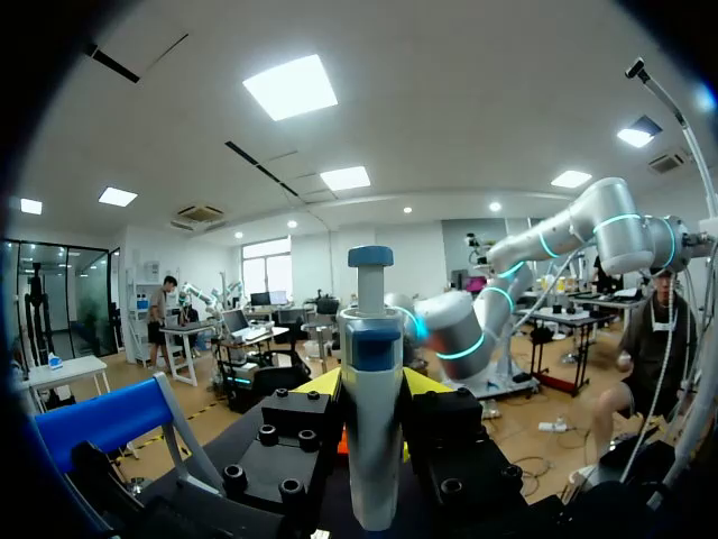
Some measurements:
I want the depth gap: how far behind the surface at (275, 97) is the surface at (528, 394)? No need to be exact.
0.4 m.
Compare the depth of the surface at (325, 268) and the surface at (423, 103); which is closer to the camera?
The surface at (423, 103).
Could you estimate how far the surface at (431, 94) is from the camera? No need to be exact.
1.5 m.
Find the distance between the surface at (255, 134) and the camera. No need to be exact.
1.8 m.
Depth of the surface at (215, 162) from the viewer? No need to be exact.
2.0 m.
